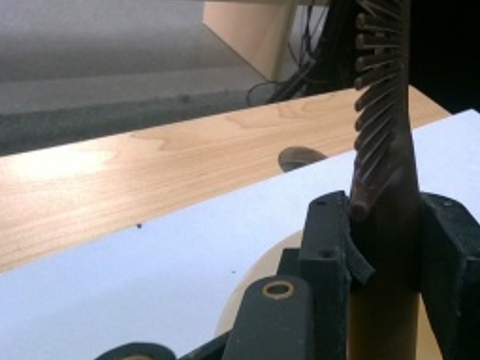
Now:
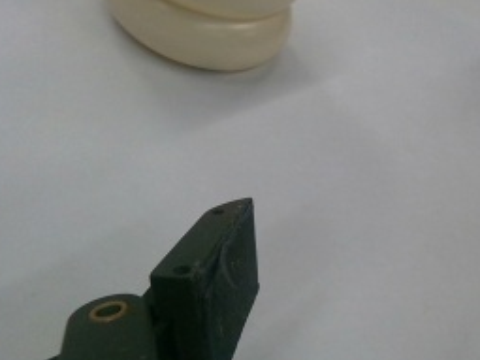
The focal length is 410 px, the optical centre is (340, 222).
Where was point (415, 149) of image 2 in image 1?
out of view
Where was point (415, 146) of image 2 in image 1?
out of view
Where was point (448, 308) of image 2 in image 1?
out of view
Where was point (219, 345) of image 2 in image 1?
on the gripper
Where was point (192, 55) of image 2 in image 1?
out of view
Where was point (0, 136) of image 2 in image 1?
out of view
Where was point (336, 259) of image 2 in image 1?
out of view
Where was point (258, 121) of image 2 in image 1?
out of view
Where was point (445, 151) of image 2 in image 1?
out of view
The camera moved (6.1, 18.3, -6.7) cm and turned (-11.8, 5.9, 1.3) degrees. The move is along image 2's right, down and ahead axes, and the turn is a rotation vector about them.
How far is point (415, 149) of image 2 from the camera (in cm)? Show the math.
Same point in image 1: out of view, so can't triangulate
Depth ~ 26.0 cm
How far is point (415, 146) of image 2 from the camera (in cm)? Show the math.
Same point in image 1: out of view, so can't triangulate
Depth ~ 26.2 cm
